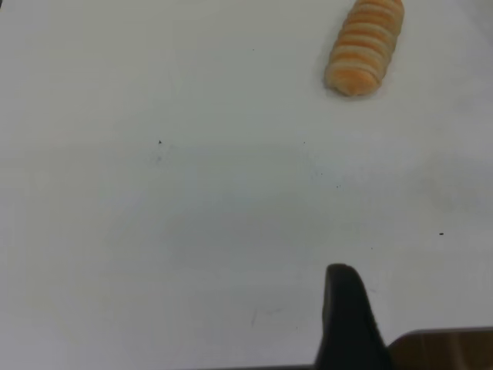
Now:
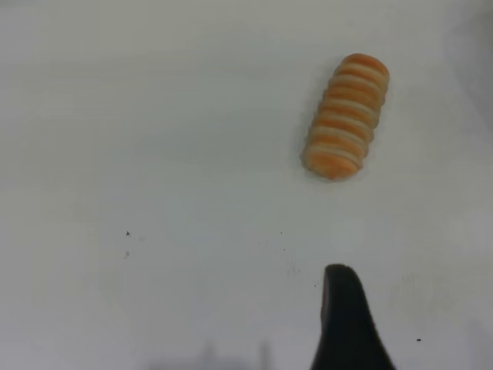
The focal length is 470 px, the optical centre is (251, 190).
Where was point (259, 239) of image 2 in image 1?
[283, 148]
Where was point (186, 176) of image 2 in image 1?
[215, 95]
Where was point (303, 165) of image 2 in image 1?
[325, 86]
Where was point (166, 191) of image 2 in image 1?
[196, 108]
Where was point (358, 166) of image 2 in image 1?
[377, 81]
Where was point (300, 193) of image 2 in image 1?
[323, 110]
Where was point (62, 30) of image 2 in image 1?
out of view
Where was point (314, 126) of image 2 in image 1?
[335, 47]
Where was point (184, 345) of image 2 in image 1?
[212, 236]
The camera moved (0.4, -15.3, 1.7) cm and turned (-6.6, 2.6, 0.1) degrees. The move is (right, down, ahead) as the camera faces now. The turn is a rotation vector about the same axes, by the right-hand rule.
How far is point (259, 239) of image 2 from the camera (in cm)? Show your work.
Same point in image 1: (283, 148)
Lens distortion: small
Corrected for the turn = (283, 148) rotated by (6.6, -2.6, -0.1) degrees = (262, 93)
Shift in y = 93 - 239 = -146 px
Pixels from centre = 93 - 190 = -97 px
Depth = (focal length * move down - pixels from centre * move ahead) / shift = (470 * (-15.3) - (-97) * 1.7) / (-146) = (-7191 - (-164.9)) / (-146) = -7026.1 / (-146) = 48.1 cm
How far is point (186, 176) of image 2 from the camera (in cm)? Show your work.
Same point in image 1: (215, 95)
Lens distortion: small
Corrected for the turn = (215, 95) rotated by (6.6, -2.6, -0.1) degrees = (192, 37)
Shift in y = 37 - 176 = -139 px
Pixels from centre = 37 - 190 = -153 px
Depth = (focal length * move down - pixels from centre * move ahead) / shift = (470 * (-15.3) - (-153) * 1.7) / (-139) = (-7191 - (-260.1)) / (-139) = -6930.9 / (-139) = 49.9 cm
